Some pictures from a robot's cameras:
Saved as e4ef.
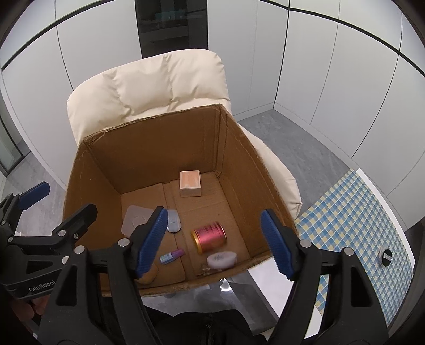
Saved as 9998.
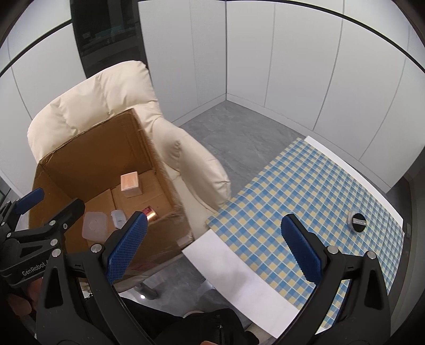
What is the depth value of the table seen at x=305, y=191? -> around 37.2 centimeters
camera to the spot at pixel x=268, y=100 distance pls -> around 124.3 centimeters
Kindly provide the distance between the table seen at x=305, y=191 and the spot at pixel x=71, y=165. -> around 60.2 centimeters
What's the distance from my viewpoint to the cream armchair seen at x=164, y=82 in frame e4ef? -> around 43.3 centimeters
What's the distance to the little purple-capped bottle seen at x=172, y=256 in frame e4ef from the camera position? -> around 29.8 centimeters
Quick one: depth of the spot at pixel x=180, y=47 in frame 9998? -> around 86.8 centimeters
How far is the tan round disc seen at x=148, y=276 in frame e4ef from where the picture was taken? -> around 27.3 centimeters
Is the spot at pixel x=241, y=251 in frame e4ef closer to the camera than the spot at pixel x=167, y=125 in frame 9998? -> yes
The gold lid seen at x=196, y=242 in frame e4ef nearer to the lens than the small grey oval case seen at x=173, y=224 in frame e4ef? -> yes
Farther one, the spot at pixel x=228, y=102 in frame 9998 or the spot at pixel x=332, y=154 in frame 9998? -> the spot at pixel x=228, y=102 in frame 9998
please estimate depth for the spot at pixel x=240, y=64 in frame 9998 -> around 118.5 centimeters
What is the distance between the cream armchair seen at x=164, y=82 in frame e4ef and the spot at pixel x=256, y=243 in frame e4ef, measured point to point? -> around 48.9 centimeters
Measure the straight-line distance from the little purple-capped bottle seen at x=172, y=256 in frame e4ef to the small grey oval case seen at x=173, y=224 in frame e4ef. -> around 7.7 centimeters
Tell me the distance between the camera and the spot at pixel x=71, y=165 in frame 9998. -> around 29.6 centimeters
